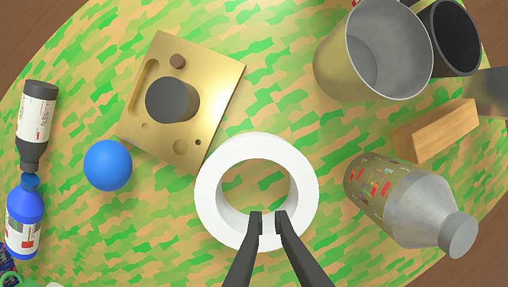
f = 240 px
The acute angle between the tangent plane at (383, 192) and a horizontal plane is 90 degrees.
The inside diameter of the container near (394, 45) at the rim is 8.0 cm.
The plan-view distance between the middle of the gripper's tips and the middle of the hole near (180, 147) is 9.3 cm.
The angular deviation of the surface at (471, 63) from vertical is 3 degrees.
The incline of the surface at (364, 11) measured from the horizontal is 89 degrees.
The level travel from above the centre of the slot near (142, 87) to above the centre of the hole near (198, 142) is 8.4 cm.
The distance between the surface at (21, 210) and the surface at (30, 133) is 11.0 cm.
